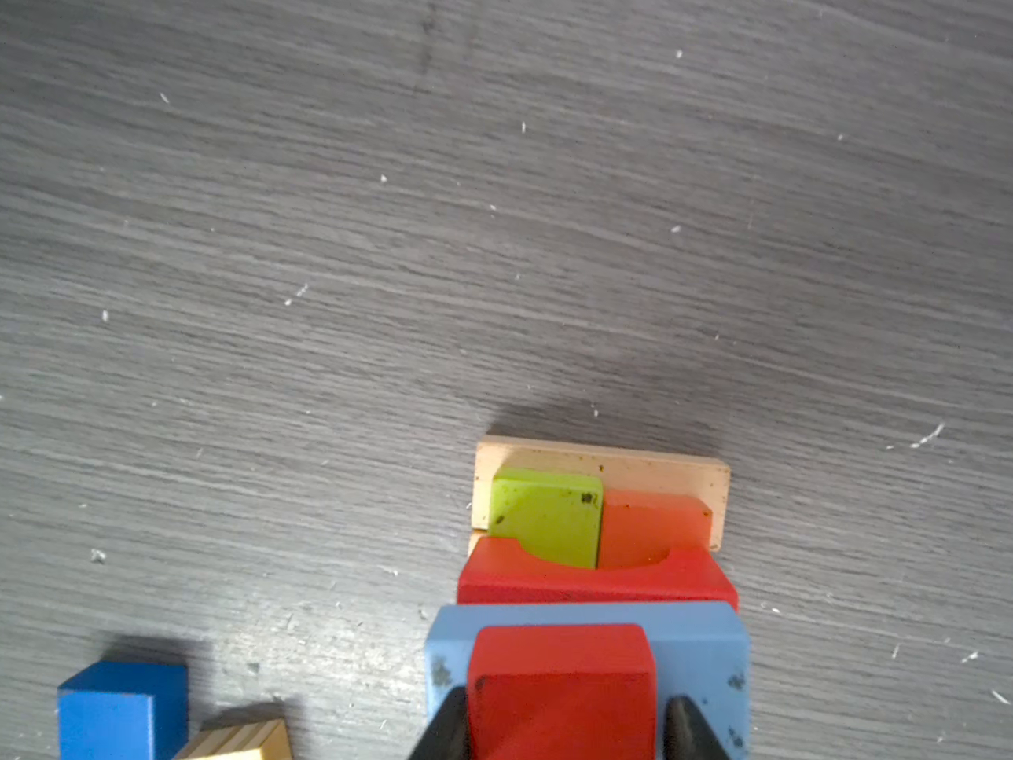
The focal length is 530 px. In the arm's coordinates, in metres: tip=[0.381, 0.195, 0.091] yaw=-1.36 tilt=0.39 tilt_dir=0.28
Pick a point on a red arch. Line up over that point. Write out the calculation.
Red arch: pixel (596, 585)
Going straight down, the gripper lands at: (578, 719)
Offset right in the picture: about 0.003 m
Offset up in the picture: about 0.015 m
Picture right, in the arm's axes = (cos(yaw), sin(yaw)) = (cos(-1.36), sin(-1.36)) = (0.209, -0.978)
Picture up, in the arm's axes = (-sin(yaw), cos(yaw)) = (0.978, 0.209)
Move = offset right * picture right + offset up * picture up = 0.003 * (0.209, -0.978) + 0.015 * (0.978, 0.209) = (0.015, 0.000) m
Target = tip + move = (0.381, 0.195) + (0.015, 0.000) = (0.396, 0.195) m
Length of the move = sqrt(0.015^2 + 0.000^2) = 0.015 m
Lined up before moving (within 0.02 m)? 0.015 < 0.02, so yes
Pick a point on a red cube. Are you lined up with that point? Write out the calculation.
Red cube: pixel (562, 743)
Going straight down, the gripper lands at: (578, 719)
Offset right in the picture: about -0.002 m
Offset up in the picture: about 0.006 m (measured parallel to the ground, though from here the point appears below the landing spot)
Picture right, in the arm's axes = (cos(yaw), sin(yaw)) = (cos(-1.36), sin(-1.36)) = (0.209, -0.978)
Picture up, in the arm's axes = (-sin(yaw), cos(yaw)) = (0.978, 0.209)
Move = offset right * picture right + offset up * picture up = -0.002 * (0.209, -0.978) + 0.006 * (0.978, 0.209) = (0.005, 0.003) m
Target = tip + move = (0.381, 0.195) + (0.005, 0.003) = (0.386, 0.198) m
Length of the move = sqrt(0.005^2 + 0.003^2) = 0.006 m
Lined up (within 0.02 m)? 0.006 < 0.02, so yes
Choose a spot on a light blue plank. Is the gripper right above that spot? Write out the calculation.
Light blue plank: pixel (706, 653)
Going straight down, the gripper lands at: (578, 719)
Offset right in the picture: about 0.023 m
Offset up in the picture: about 0.010 m
Picture right, in the arm's axes = (cos(yaw), sin(yaw)) = (cos(-1.36), sin(-1.36)) = (0.209, -0.978)
Picture up, in the arm's axes = (-sin(yaw), cos(yaw)) = (0.978, 0.209)
Move = offset right * picture right + offset up * picture up = 0.023 * (0.209, -0.978) + 0.010 * (0.978, 0.209) = (0.015, -0.020) m
Target = tip + move = (0.381, 0.195) + (0.015, -0.020) = (0.396, 0.175) m
Length of the move = sqrt(0.015^2 + (-0.020)^2) = 0.025 m
Lined up (within 0.02 m)? 0.025 >= 0.02, so no
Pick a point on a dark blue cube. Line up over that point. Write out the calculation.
Dark blue cube: pixel (120, 724)
Going straight down, the gripper lands at: (578, 719)
Offset right in the picture: about -0.142 m
Offset up in the picture: about -0.041 m
Picture right, in the arm's axes = (cos(yaw), sin(yaw)) = (cos(-1.36), sin(-1.36)) = (0.209, -0.978)
Picture up, in the arm's axes = (-sin(yaw), cos(yaw)) = (0.978, 0.209)
Move = offset right * picture right + offset up * picture up = -0.142 * (0.209, -0.978) + (-0.041) * (0.978, 0.209) = (-0.070, 0.130) m
Target = tip + move = (0.381, 0.195) + (-0.070, 0.130) = (0.311, 0.325) m
Length of the move = sqrt((-0.070)^2 + 0.130^2) = 0.148 m
Lined up before moving (within 0.02 m)? 0.148 >= 0.02, so no
